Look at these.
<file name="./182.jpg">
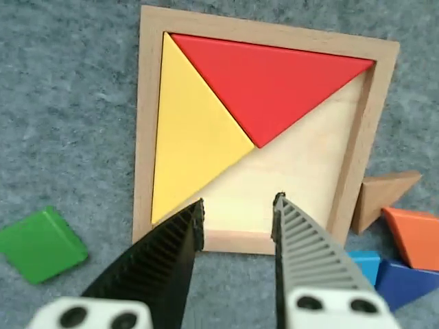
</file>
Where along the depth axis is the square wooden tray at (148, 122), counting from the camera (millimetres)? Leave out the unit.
153

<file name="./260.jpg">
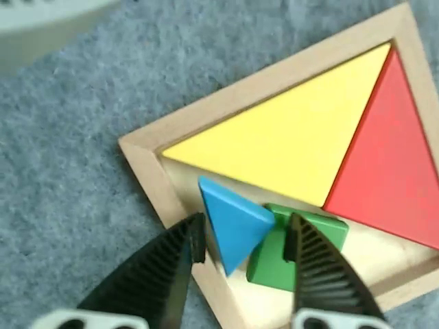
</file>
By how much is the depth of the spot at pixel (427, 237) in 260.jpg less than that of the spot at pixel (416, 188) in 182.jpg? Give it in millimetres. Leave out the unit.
50

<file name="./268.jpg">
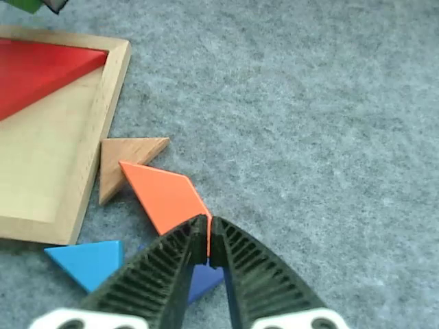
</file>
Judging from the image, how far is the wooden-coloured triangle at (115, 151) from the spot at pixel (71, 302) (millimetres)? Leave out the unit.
74

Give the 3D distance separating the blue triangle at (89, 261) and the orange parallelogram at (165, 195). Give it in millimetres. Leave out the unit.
44

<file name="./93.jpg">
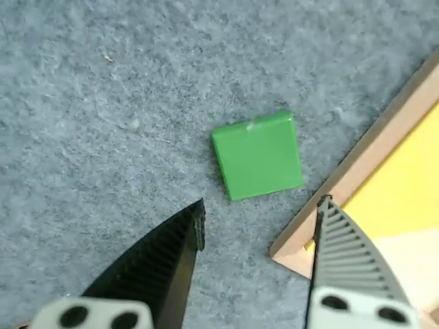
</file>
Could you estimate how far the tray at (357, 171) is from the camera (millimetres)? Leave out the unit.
143

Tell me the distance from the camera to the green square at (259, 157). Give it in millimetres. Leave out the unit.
140

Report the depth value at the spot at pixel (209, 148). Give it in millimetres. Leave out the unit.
148

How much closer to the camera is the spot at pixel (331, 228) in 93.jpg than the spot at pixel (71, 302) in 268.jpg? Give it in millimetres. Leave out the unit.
40

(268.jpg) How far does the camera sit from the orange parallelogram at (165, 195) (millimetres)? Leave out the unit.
148

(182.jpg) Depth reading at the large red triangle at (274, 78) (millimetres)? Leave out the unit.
149

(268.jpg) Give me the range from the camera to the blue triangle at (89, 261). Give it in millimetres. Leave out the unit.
140

